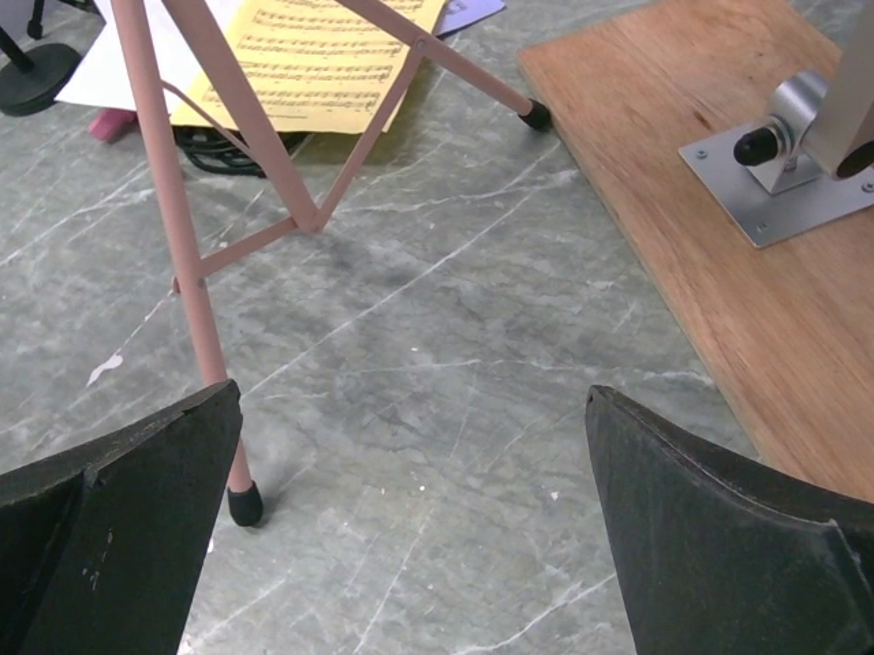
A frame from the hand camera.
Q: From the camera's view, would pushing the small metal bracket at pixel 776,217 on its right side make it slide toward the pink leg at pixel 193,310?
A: yes
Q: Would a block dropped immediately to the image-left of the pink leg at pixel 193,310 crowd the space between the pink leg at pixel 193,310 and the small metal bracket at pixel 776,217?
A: no
